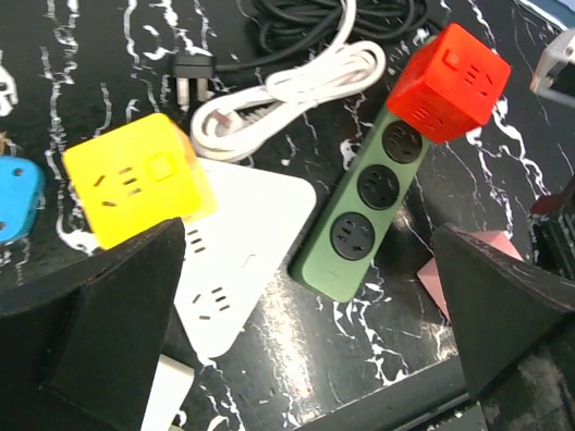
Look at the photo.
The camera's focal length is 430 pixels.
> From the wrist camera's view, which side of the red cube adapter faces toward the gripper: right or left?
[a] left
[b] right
[a] left
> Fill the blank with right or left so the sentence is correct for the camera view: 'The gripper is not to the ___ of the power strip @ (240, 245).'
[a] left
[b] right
[a] left
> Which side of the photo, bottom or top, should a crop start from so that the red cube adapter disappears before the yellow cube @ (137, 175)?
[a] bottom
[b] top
[b] top
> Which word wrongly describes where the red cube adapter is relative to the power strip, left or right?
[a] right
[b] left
[b] left
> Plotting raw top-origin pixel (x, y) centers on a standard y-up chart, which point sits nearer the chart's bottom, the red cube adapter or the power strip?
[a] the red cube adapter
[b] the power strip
[a] the red cube adapter
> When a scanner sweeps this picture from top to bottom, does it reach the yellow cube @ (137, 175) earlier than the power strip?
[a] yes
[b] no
[a] yes
